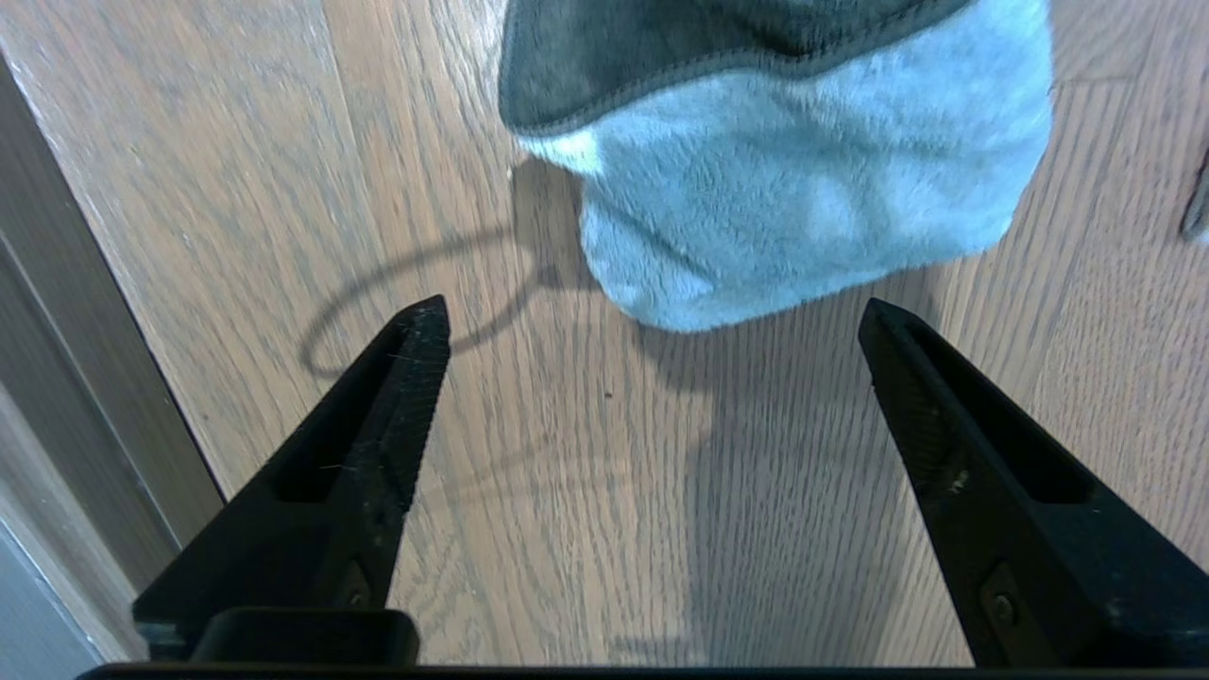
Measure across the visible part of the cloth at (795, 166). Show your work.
Real size ≈ 12.2 cm
Opposite edges: (558, 166), (1036, 166)
Size in the image = 1036 - 558 = 478 px
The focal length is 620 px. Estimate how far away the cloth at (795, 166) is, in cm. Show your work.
Distance from the camera = focal length · real size / size in the image = 620 · 12.2 / 478 = 15.8 cm
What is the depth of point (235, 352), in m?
0.261
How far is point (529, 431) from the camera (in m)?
0.275
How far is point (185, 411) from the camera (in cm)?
27.9
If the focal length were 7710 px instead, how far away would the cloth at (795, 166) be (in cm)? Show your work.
Distance from the camera = focal length · real size / size in the image = 7710 · 12.2 / 478 = 196.8 cm
